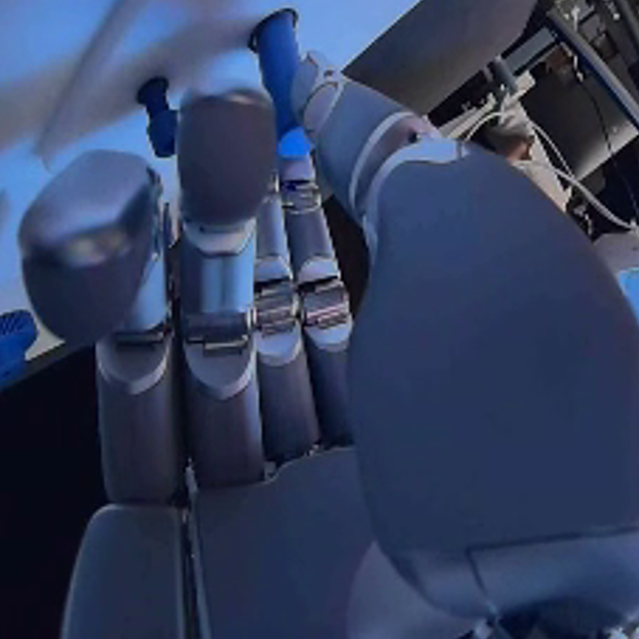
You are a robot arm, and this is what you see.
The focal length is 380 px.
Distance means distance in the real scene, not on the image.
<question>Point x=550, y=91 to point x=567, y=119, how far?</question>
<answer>11.6 centimeters.</answer>
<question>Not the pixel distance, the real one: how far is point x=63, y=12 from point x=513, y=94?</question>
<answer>137.8 centimeters.</answer>
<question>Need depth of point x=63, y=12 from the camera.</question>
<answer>7.4 centimeters.</answer>
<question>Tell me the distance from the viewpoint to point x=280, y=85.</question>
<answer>11.9 centimeters.</answer>
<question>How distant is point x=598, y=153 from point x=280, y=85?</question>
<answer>156.3 centimeters.</answer>
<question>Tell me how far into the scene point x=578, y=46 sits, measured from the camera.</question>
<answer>42.7 centimeters.</answer>
